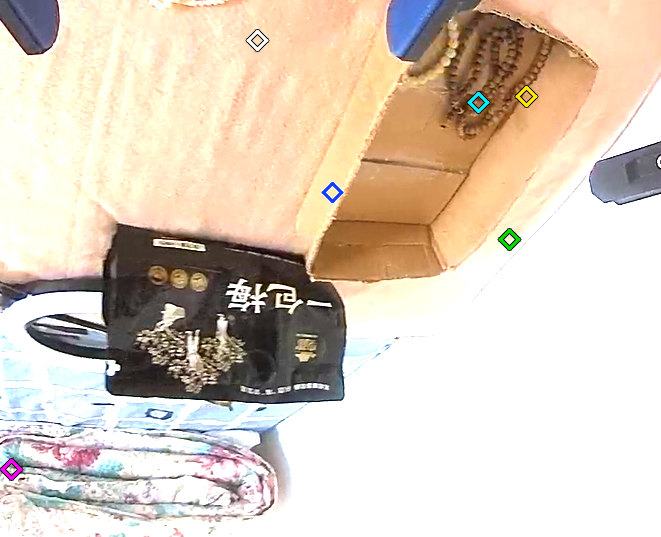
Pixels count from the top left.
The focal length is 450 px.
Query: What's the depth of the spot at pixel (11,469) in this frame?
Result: 30.7 inches
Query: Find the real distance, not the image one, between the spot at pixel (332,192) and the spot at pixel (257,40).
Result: 4.7 inches
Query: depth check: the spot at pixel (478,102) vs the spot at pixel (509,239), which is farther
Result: the spot at pixel (509,239)
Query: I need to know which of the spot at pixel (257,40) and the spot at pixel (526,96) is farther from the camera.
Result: the spot at pixel (526,96)
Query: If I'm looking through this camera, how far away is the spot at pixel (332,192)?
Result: 12.8 inches
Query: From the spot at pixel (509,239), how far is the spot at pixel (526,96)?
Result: 10.0 inches
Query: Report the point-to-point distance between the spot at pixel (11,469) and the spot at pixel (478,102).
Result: 44.0 inches
